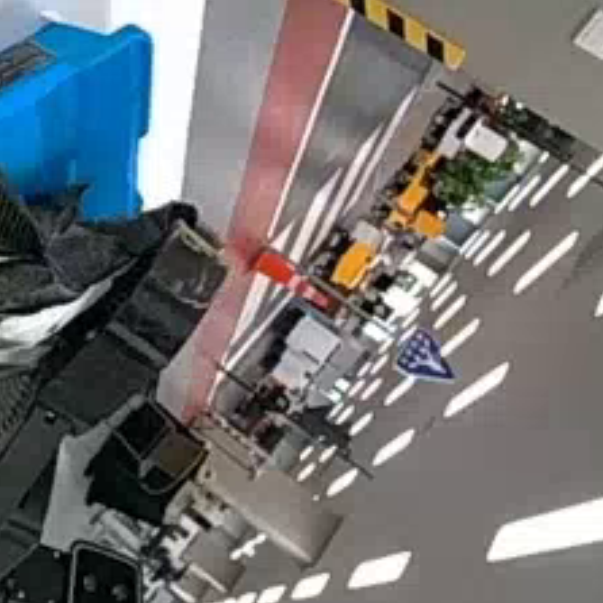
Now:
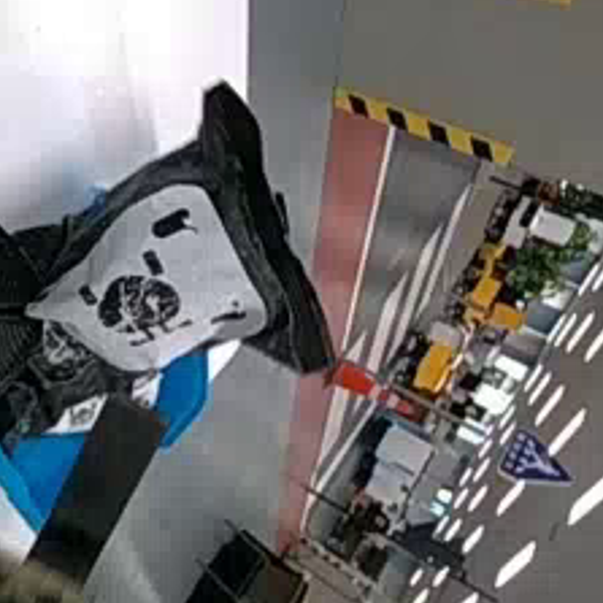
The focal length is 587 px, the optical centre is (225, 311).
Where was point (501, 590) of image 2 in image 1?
[377, 468]
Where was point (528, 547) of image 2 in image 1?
[407, 434]
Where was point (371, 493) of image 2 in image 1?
[277, 376]
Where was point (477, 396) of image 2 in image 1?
[387, 296]
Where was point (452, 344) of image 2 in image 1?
[373, 245]
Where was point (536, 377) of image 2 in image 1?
[443, 285]
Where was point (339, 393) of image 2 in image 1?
[259, 279]
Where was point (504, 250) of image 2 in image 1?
[437, 159]
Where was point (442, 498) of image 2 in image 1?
[339, 386]
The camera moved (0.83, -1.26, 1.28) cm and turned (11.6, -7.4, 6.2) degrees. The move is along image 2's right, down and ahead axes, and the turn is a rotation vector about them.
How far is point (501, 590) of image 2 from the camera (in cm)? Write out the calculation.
In image 1: (377, 468)
Lens distortion: small
With the camera's turn undone = (377, 468) rotated by (-11.6, 7.4, -6.2) degrees = (503, 591)
Shift in x = 503 − 501 = 2 px, too small to triangulate
Depth ≈ 585.9 cm
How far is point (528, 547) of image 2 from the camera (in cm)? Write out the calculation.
In image 1: (407, 434)
Lens distortion: small
With the camera's turn undone = (407, 434) rotated by (-11.6, 7.4, -6.2) degrees = (530, 548)
Shift in x = 530 − 528 = 2 px, too small to triangulate
Depth ≈ 581.6 cm
